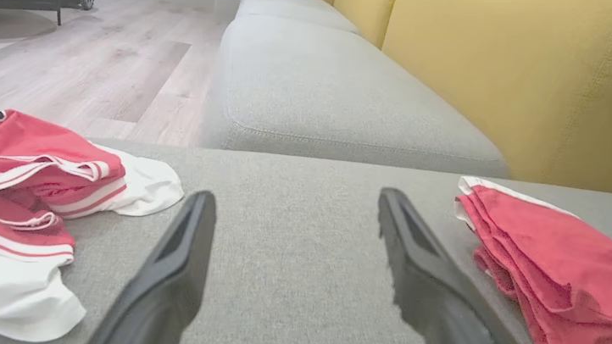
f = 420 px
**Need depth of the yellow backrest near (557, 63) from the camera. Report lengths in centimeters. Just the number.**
76

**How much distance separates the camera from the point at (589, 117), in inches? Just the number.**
28

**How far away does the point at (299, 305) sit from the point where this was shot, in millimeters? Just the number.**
291

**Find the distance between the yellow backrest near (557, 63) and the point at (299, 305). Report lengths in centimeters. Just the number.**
72

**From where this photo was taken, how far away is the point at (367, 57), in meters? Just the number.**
1.21

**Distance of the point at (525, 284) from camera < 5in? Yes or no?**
no

